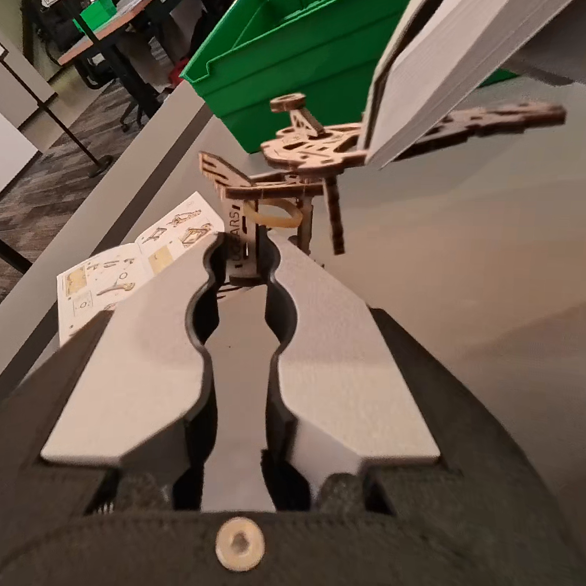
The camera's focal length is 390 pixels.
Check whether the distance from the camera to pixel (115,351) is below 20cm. Yes
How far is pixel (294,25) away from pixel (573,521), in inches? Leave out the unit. 12.4
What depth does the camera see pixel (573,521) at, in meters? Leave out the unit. 0.149
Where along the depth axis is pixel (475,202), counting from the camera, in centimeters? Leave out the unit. 24.4
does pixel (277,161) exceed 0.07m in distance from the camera Yes
